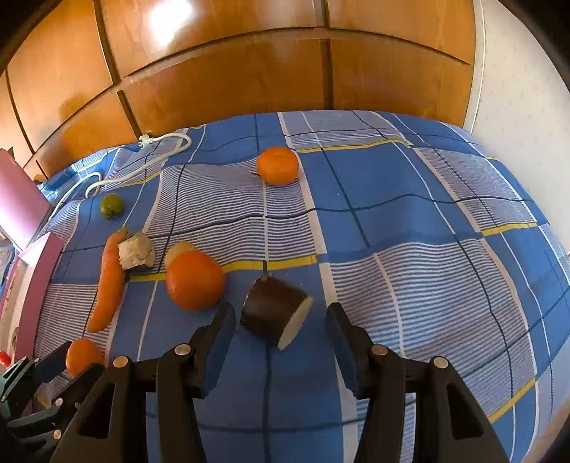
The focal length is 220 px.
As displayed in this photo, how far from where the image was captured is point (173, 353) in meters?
0.070

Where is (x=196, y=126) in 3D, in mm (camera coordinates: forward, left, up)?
(358, 162, 239)

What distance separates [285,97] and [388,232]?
328 mm

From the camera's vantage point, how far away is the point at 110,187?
251mm

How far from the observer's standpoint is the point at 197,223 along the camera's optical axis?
0.632 feet

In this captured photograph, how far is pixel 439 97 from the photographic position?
0.998 ft

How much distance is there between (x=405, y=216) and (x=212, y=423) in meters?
0.203

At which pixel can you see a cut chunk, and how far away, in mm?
(136, 252), 150 mm

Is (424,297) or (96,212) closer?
(424,297)

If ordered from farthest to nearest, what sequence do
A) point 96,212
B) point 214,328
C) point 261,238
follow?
1. point 96,212
2. point 261,238
3. point 214,328

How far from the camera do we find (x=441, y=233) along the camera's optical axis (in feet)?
0.505

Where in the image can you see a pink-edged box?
(39, 285)

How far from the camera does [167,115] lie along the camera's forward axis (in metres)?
0.326

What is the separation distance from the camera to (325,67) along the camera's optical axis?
0.286 metres

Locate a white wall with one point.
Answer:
[517, 89]

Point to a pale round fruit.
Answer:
[178, 251]

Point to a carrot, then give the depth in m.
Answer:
(108, 281), 0.140 m

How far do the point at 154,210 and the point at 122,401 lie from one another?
0.709 ft

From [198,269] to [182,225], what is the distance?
0.091m

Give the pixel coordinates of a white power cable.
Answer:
(155,161)

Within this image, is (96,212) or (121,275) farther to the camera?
(96,212)

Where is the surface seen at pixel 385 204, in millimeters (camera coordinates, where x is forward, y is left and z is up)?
(174, -92, 39)

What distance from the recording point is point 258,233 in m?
0.176
